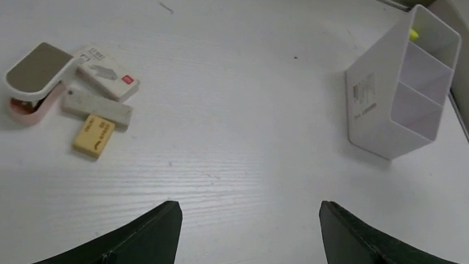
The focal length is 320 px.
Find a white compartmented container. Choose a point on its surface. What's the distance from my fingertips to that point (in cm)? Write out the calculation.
Where the fingertips would meet: pixel (249, 207), depth ≈ 14.9 cm
White compartmented container: pixel (386, 94), depth ≈ 40.2 cm
Ahead = object depth − fingertip depth = 40.2 − 14.9 = 25.3 cm
Right of the fingertips ≈ 16.4 cm
Down from the fingertips ≈ -11.5 cm
Straight-line distance = √(ahead² + right² + down²) = √(25.3² + 16.4² + (-11.5)²) = 32.3 cm
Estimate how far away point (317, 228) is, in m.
0.365
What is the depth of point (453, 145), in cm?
60.7
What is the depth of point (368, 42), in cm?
57.9
